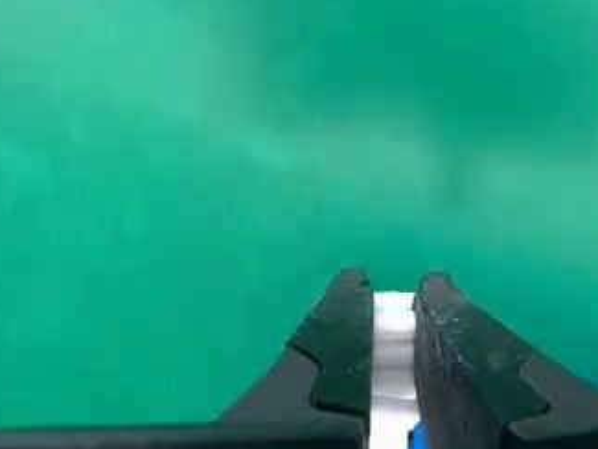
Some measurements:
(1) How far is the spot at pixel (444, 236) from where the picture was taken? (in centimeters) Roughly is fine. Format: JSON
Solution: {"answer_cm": 18}
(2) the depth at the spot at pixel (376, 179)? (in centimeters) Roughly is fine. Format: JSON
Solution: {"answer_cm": 18}
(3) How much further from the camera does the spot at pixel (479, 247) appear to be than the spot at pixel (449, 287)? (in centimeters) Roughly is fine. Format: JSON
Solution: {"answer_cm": 8}
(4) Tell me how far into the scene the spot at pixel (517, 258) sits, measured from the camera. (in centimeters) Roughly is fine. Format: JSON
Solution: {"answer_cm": 18}
